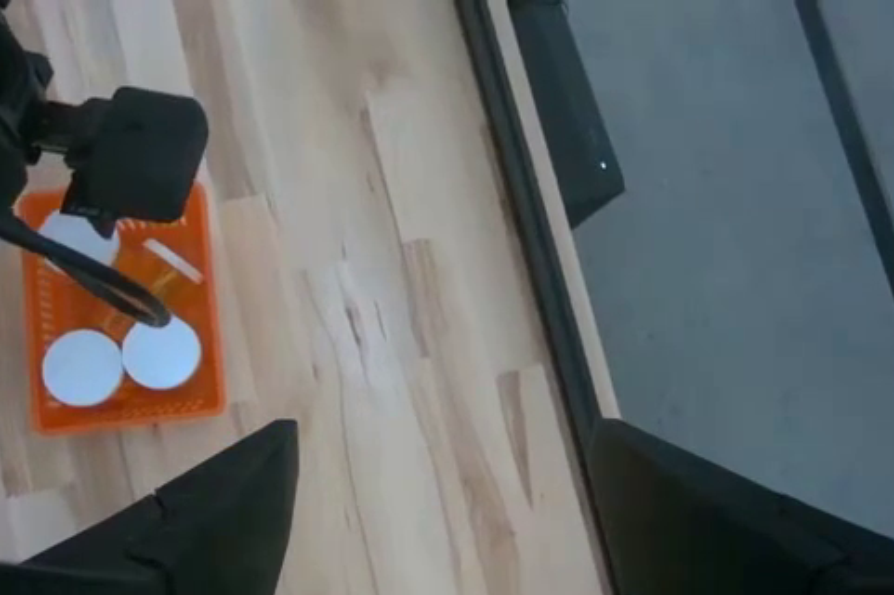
The distance separating the white cap seen at x=82, y=359 from the fingertips is 312mm.
Straight-line range from the fingertips to the orange basket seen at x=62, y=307: 369mm.
